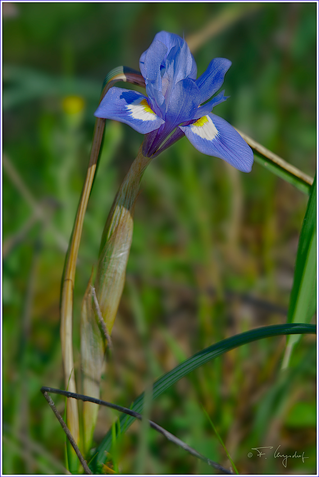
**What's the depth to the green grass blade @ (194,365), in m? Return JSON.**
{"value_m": 0.137}

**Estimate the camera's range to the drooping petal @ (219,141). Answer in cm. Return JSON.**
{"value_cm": 13.1}

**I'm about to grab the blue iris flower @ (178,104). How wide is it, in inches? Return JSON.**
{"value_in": 1.5}

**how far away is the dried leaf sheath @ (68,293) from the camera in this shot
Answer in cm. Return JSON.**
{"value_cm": 14.2}

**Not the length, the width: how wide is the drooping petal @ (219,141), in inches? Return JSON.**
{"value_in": 0.4}

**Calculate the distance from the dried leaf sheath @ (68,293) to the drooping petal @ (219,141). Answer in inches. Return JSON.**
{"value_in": 2.3}

